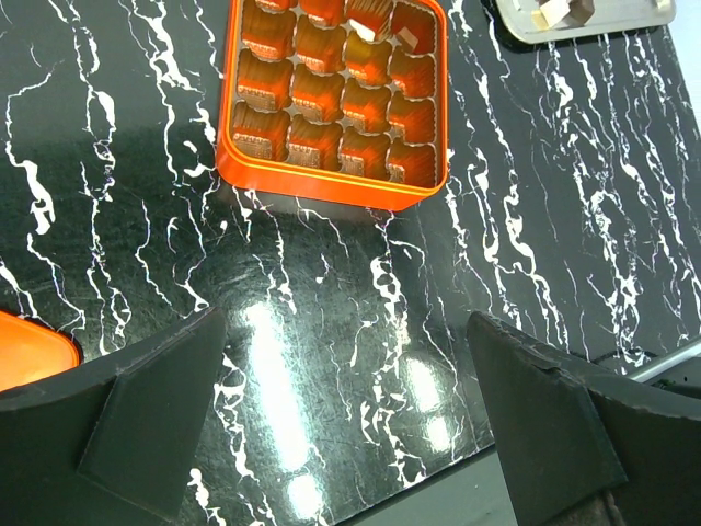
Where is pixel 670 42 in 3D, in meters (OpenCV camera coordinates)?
(0.467, -0.329, 0.620)

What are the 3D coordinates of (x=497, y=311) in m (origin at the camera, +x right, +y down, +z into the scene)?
(0.148, 0.046, 0.434)

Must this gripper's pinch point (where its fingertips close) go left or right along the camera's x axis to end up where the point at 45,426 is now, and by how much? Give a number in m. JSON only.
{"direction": "left", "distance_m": 0.041}

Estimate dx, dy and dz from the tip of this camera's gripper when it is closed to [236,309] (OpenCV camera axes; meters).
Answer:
(-0.089, 0.014, 0.186)

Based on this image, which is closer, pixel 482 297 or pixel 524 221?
pixel 482 297

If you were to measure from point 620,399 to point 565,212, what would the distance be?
0.470 meters

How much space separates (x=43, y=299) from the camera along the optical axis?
11.31 inches

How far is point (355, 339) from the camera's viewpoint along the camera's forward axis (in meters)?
0.371

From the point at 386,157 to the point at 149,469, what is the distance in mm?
314

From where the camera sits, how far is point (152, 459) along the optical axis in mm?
94

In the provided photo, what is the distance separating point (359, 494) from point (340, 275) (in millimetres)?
185

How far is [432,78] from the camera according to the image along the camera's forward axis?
0.381 m

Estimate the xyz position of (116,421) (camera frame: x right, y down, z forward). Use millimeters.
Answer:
(-44, 29, 78)

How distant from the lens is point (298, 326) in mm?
353

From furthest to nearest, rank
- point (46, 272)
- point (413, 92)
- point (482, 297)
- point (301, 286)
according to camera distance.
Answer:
point (482, 297) > point (413, 92) > point (301, 286) > point (46, 272)

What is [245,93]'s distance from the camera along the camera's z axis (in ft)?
1.163

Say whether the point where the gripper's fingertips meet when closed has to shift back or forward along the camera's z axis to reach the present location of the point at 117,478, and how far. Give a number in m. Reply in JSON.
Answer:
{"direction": "back", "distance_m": 0.070}

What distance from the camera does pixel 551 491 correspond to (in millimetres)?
93

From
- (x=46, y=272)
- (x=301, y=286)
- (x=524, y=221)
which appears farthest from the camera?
(x=524, y=221)

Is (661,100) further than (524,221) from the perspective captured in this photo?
Yes

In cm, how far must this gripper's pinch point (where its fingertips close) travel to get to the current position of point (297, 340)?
21.0

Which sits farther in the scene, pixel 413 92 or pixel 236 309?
pixel 413 92

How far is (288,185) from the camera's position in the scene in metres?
0.338

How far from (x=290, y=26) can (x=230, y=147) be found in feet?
0.407

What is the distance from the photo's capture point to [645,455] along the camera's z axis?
65 millimetres

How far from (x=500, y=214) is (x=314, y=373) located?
10.07 inches

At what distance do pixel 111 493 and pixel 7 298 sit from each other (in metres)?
0.274
